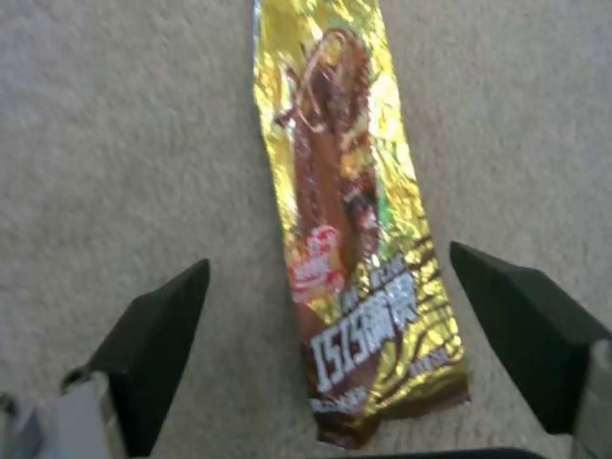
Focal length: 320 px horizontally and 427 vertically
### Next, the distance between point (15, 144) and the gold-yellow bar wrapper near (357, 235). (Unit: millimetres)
146

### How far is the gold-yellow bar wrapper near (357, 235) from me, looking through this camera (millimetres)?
137

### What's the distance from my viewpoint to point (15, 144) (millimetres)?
129

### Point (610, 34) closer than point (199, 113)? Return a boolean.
False

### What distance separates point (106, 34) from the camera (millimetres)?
145

